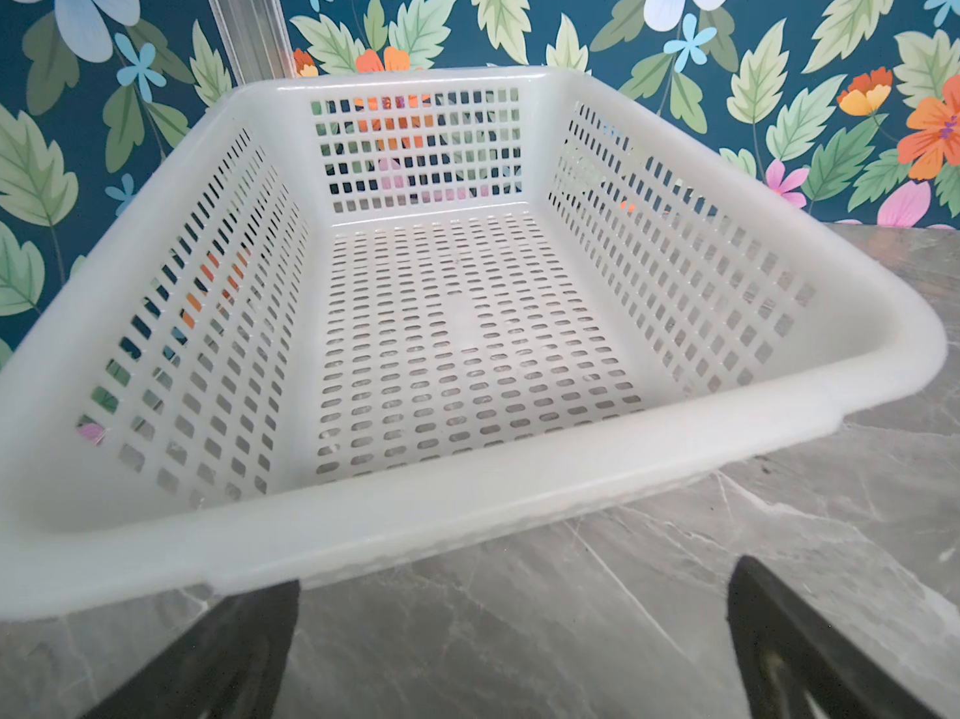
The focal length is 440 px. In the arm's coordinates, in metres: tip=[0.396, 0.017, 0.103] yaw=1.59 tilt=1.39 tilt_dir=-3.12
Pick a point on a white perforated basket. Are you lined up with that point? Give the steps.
White perforated basket: at (889, 343)
Spot straight below the gripper: (510, 718)
Gap right in the image: about 0.109 m
Gap up in the image: about 0.053 m
Image right, in the arm's axes = (cos(yaw), sin(yaw)) = (cos(1.59), sin(1.59)) = (-0.019, 1.000)
Image up, in the arm's axes = (-sin(yaw), cos(yaw)) = (-1.000, -0.019)
Move = gap right * image right + gap up * image up = 0.109 * (-0.019, 1.000) + 0.053 * (-1.000, -0.019) = (-0.055, 0.108) m
Goal = tip + move = (0.396, 0.017) + (-0.055, 0.108) = (0.341, 0.125) m
Distance to move = sqrt((-0.055)^2 + 0.108^2) = 0.121 m
Lined up (within 0.02 m)? 0.121 >= 0.02, so no
